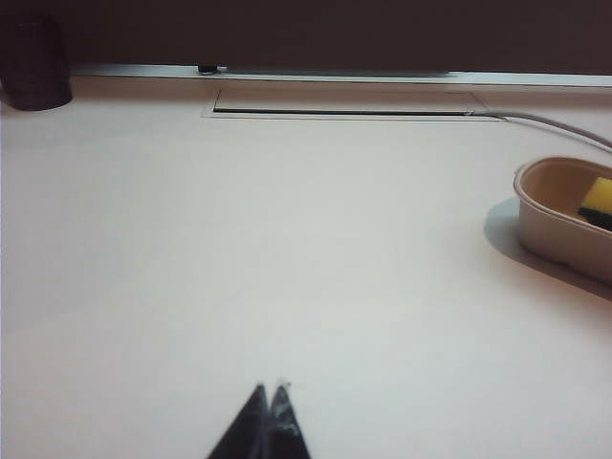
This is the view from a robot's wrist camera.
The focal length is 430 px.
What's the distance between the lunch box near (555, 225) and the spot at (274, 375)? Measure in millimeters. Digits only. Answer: 219
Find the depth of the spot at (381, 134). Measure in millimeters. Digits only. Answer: 527
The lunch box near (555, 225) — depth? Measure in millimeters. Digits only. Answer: 308
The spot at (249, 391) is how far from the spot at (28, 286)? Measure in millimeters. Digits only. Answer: 179
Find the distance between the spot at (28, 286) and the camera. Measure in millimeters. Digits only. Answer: 300
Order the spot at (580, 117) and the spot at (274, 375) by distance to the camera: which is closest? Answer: spot at (274, 375)
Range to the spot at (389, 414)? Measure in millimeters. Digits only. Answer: 231
